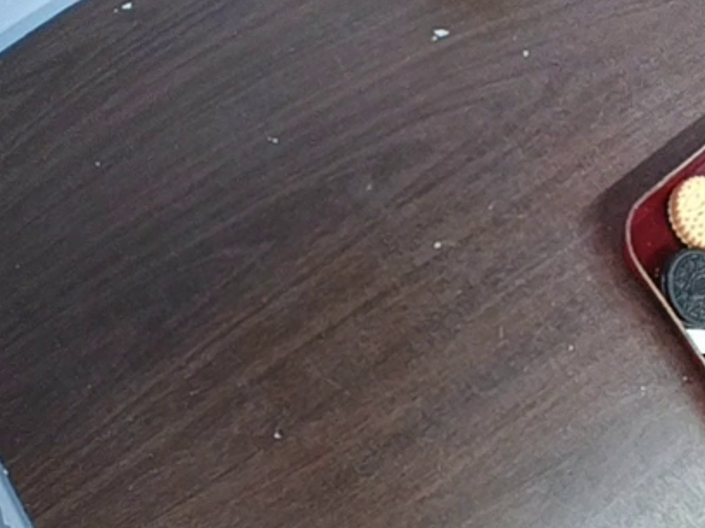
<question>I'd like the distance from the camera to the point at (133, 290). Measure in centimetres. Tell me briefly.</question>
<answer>The point at (133, 290) sits about 30.5 centimeters away.</answer>
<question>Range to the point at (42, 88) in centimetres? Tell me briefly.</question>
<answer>Maybe 34.4 centimeters.</answer>
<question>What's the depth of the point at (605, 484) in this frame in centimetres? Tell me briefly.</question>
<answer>That's 27.4 centimeters.</answer>
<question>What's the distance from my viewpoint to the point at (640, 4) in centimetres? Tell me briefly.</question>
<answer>Looks like 35.9 centimeters.</answer>
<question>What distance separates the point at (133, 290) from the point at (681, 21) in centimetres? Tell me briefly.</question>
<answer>~41.2 centimeters</answer>
